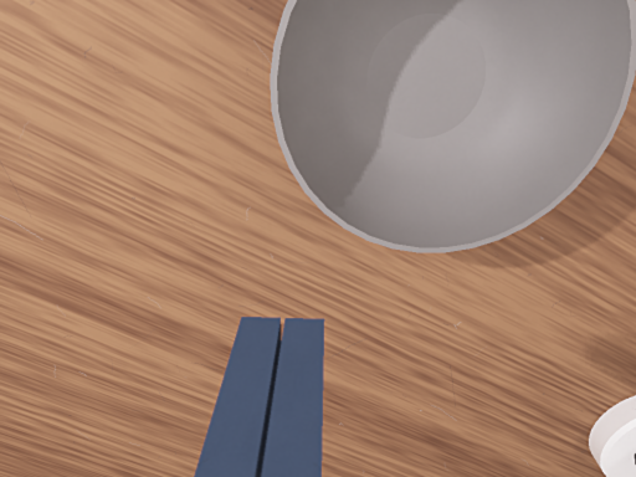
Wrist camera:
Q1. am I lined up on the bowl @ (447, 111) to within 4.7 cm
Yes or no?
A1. no

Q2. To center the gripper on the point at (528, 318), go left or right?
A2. The answer is right.

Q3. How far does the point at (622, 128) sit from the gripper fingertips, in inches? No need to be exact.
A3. 10 in, roughly.

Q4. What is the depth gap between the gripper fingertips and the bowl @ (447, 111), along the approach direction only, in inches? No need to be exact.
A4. 6 in.

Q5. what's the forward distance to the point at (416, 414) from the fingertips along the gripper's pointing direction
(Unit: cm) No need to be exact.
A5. 17 cm in the pointing direction.

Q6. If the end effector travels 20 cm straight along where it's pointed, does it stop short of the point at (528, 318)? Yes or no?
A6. no

